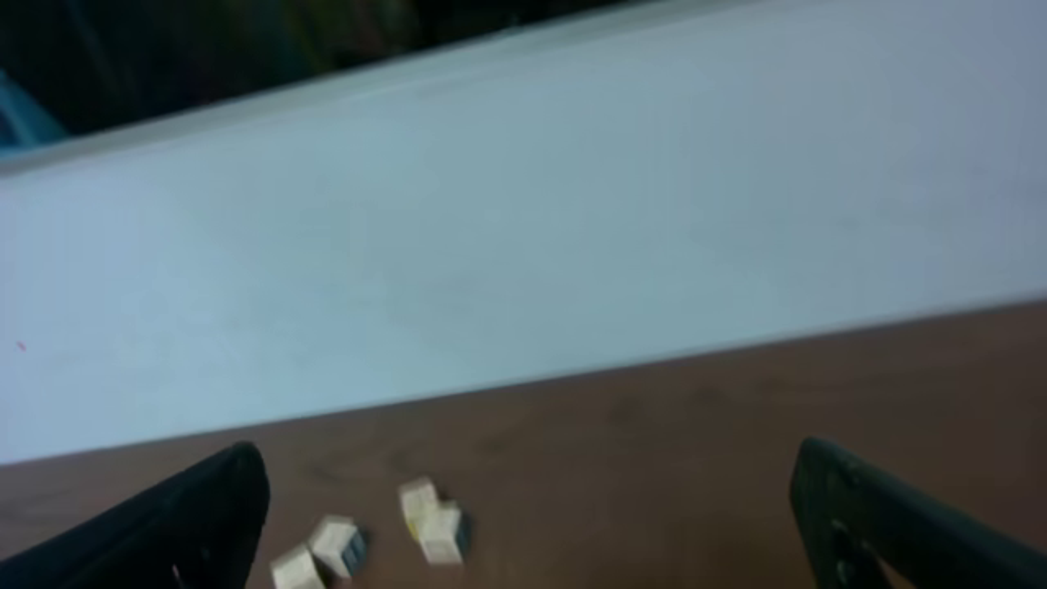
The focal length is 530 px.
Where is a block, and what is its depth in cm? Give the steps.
Pixel: (336, 540)
Edges: (316, 531), (362, 559)
Apparent size = √((362 − 316)² + (559 − 531)²) = 54 px
Real size ≈ 4.6 cm
Distance from the camera = focal length × real size ÷ apparent size = 530 × 4.6 ÷ 54 = 45.1 cm
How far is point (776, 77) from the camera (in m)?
0.49
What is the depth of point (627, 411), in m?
0.56
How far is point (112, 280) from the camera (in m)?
0.59
